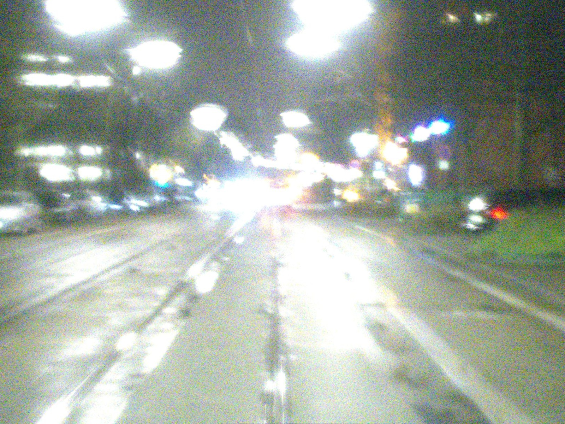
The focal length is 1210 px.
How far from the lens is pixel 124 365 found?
33.1ft

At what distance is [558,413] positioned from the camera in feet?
27.1

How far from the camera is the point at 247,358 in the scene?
10.5 meters

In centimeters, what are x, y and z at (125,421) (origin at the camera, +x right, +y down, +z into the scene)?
(-101, 133, 777)

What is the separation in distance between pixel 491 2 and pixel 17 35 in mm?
14726

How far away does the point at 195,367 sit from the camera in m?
9.84

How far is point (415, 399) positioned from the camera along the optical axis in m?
8.80

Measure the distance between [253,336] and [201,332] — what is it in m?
0.60

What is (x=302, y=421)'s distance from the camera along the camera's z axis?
25.7ft

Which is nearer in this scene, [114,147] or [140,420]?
[140,420]

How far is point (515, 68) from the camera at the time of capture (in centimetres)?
3609

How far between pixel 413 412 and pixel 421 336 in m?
4.16

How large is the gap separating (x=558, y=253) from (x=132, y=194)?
5050 cm

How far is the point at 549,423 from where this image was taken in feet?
25.9

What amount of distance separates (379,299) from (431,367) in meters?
6.14

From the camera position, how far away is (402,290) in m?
17.2

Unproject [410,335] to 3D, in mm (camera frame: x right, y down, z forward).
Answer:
(1329, 1273, 12527)

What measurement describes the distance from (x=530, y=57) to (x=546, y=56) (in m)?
0.51

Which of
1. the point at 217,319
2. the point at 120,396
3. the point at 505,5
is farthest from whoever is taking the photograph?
the point at 505,5

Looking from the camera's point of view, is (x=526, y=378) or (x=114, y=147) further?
(x=114, y=147)

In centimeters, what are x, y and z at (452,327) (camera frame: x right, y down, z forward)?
(184, 124, 1306)

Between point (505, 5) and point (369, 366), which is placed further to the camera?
point (505, 5)

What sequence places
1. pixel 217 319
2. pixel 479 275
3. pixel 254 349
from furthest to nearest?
pixel 479 275, pixel 217 319, pixel 254 349
